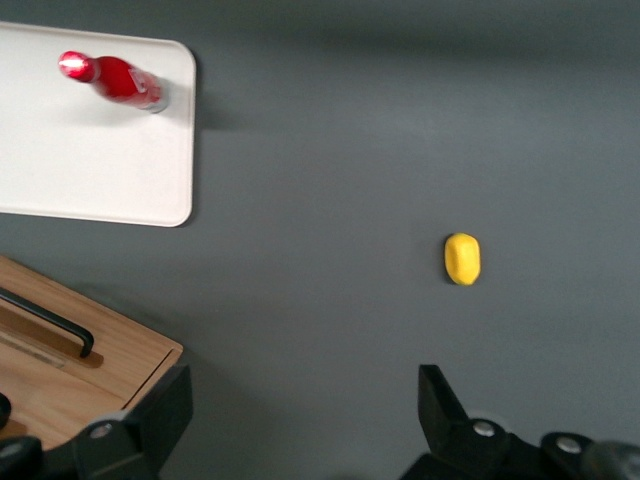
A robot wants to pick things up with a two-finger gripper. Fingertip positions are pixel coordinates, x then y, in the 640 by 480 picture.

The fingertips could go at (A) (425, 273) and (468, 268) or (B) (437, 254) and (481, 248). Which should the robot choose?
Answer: B

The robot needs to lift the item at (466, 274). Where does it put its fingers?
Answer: [[436, 256], [482, 253]]

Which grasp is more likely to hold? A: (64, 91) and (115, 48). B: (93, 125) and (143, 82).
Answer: A

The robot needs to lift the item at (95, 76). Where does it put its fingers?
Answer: [[93, 97], [105, 51]]

